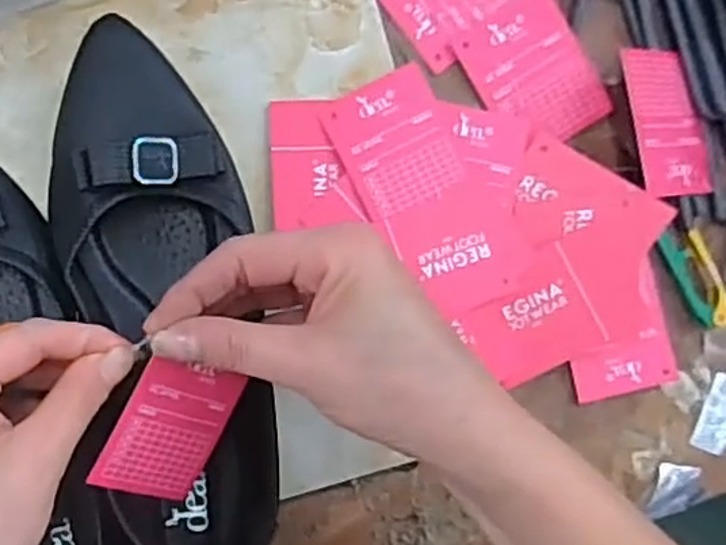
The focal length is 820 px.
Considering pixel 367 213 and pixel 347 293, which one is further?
pixel 367 213

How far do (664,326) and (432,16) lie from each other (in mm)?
195

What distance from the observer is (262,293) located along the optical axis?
1.093 ft

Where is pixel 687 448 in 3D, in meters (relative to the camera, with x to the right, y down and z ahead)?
(0.159, 0.092, 0.466)

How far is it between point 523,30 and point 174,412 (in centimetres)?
26.6

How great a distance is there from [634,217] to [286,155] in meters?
0.168

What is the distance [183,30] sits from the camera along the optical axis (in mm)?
405

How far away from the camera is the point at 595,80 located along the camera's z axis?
1.537 ft

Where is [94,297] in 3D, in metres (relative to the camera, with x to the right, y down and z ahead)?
(-0.124, 0.011, 0.364)

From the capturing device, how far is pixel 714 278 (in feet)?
1.550

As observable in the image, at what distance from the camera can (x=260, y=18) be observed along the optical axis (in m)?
0.418

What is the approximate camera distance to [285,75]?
41.7cm

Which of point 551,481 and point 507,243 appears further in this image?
point 507,243

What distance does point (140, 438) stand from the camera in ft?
1.037

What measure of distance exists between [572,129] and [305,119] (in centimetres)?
14.0

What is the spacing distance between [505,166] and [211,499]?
21.7 cm

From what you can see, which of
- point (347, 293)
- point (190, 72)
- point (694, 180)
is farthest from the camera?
point (694, 180)

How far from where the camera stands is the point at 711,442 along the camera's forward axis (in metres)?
0.470

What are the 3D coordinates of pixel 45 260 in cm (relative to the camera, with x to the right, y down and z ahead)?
(-14.1, -0.6, 34.8)

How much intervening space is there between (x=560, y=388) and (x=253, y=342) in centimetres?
20.5

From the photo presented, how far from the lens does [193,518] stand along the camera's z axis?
0.365 m

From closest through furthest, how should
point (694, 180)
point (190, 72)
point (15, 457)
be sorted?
point (15, 457) → point (190, 72) → point (694, 180)

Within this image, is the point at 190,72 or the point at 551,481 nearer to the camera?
the point at 551,481
